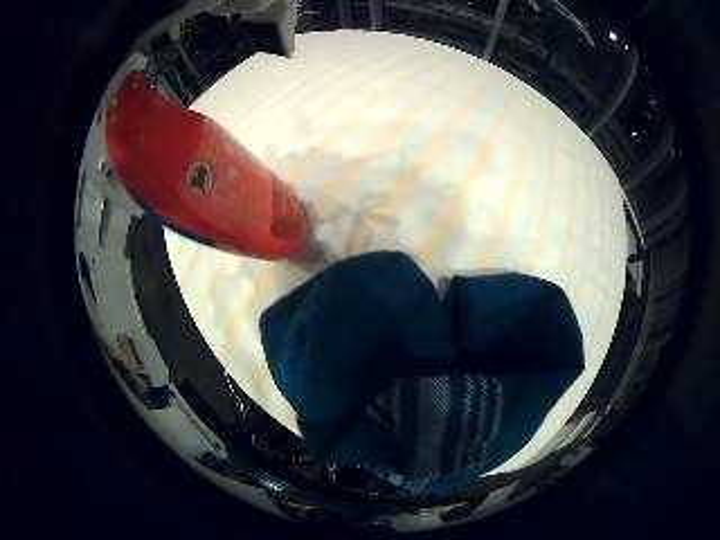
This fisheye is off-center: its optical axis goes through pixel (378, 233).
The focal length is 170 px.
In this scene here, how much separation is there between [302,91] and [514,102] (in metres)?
0.476

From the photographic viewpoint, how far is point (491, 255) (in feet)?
0.559

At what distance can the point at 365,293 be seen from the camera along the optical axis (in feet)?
0.362

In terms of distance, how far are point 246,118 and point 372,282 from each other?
1.388 feet

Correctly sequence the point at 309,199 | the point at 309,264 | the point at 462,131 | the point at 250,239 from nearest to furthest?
the point at 250,239 < the point at 309,264 < the point at 309,199 < the point at 462,131

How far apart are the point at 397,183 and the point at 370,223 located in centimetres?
5.9

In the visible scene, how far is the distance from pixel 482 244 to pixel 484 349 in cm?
11.1

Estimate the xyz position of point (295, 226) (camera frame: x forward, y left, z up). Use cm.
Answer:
(14.8, 7.9, -0.4)

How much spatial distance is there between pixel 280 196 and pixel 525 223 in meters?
0.276

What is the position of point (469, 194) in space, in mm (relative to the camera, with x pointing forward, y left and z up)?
(195, -108, 33)

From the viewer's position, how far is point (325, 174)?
0.681 ft

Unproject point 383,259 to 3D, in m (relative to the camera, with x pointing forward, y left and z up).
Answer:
(0.144, -0.002, -0.033)

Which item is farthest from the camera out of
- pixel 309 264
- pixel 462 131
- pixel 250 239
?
pixel 462 131

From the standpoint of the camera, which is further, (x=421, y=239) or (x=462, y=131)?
(x=462, y=131)

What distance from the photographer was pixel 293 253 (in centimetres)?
16.5

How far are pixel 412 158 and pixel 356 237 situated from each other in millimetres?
123

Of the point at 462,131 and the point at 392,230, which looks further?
the point at 462,131

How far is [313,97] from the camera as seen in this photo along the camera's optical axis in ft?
0.887

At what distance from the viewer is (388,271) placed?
13.3 centimetres

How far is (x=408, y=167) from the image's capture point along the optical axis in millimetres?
208

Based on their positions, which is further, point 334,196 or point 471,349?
point 334,196

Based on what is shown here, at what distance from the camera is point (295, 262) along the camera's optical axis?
0.563ft

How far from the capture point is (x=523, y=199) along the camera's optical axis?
194 mm
